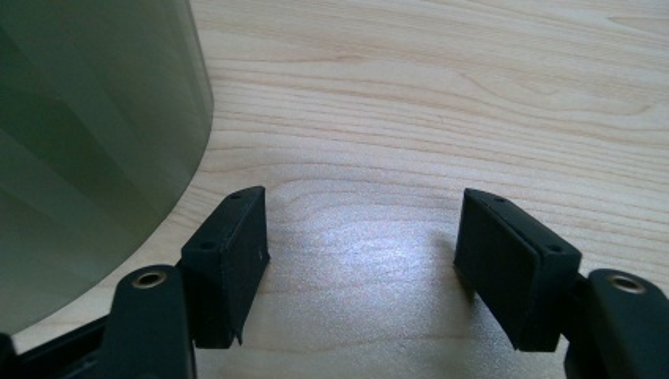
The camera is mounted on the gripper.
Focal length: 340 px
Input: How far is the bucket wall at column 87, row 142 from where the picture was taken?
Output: About 8 cm
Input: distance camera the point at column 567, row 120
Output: About 14 cm
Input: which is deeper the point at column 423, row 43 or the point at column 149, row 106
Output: The point at column 423, row 43
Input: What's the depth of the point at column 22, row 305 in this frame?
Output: About 9 cm
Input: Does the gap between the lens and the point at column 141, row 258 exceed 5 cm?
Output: Yes
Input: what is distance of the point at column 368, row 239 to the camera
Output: About 11 cm
